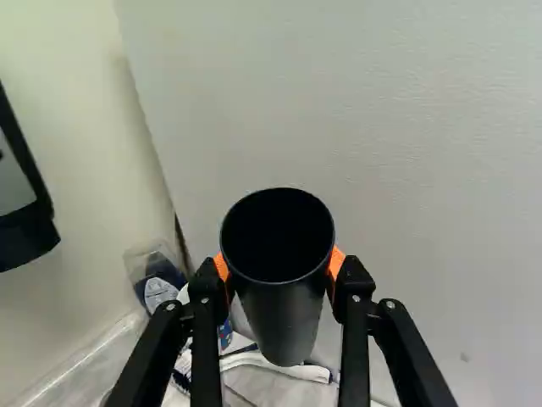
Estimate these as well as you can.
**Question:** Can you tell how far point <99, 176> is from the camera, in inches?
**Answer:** 13.4

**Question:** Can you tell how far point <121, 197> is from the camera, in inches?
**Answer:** 14.7

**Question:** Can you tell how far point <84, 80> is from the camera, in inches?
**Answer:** 11.8

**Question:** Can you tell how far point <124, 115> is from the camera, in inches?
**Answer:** 14.0

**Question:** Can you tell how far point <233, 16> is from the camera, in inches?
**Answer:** 8.3

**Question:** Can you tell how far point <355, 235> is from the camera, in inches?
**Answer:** 9.1

